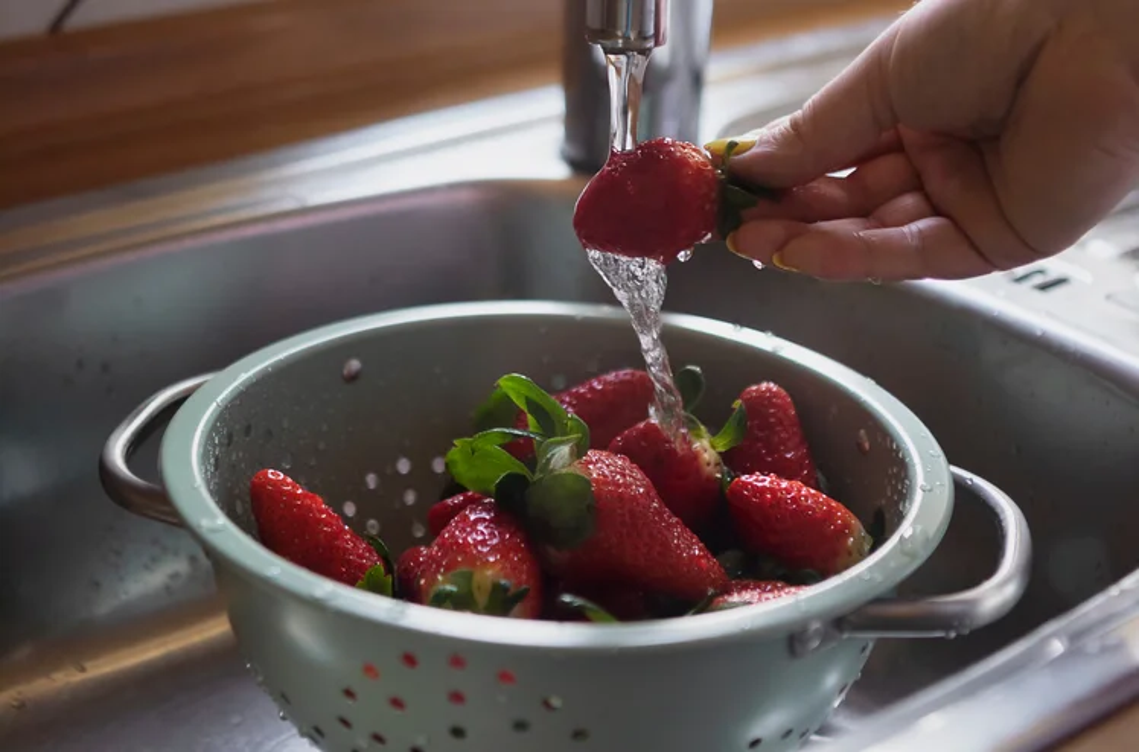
Straight-line distance, the strawberry seen at (583, 503) to the colander rim seen at (520, 630): 7.2 cm.
Measured along its longest side, the colander rim seen at (520, 630) is about 19.1 cm.
Taking depth into account, the strawberry held in hand seen at (658, 201) and the colander handle seen at (963, 602) are 14.0 cm apart.
Width-wise, the strawberry held in hand seen at (658, 201) comes in at 3.4 cm.
